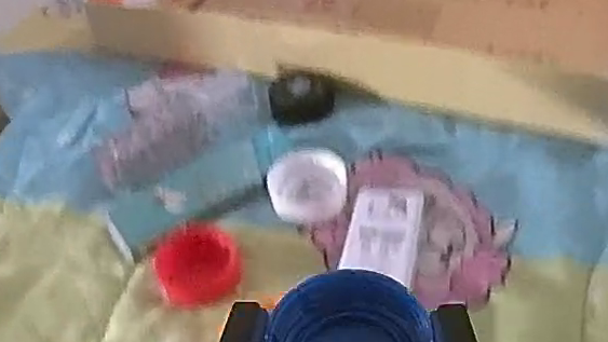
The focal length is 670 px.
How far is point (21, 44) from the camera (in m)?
0.392
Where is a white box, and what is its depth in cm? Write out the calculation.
Location: (386, 237)
Edges: (349, 223), (419, 242)
Size in the image = √((419 − 349)² + (242 − 223)²) = 73 px
Actual size ≈ 2.6 cm
Distance from the camera = focal length × actual size ÷ size in the image = 670 × 2.6 ÷ 73 = 23.9 cm
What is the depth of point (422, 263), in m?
0.232
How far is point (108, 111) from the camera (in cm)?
31.1
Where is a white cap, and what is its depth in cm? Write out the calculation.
Location: (308, 186)
Edges: (267, 188), (347, 188)
Size in the image = 347 − 267 = 80 px
Actual size ≈ 3.1 cm
Distance from the camera = focal length × actual size ÷ size in the image = 670 × 3.1 ÷ 80 = 26.0 cm
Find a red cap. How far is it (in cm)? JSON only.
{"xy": [200, 264], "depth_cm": 23.5}
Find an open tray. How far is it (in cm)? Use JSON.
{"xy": [367, 58], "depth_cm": 30.3}
